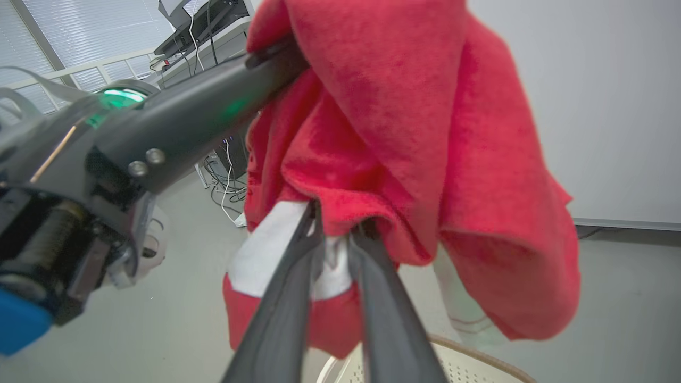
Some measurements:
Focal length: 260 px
pixel x=285, y=102 range from camera (inches)	3.7
camera depth of pixel x=429, y=308 (inches)	24.1
pixel x=579, y=324 camera depth (inches)	18.8
distance from camera to pixel x=302, y=169 (inches)	3.6
viewer distance to pixel x=386, y=134 (inches)	3.0
pixel x=245, y=108 camera range (inches)	3.5
pixel x=180, y=157 distance to camera (inches)	3.4
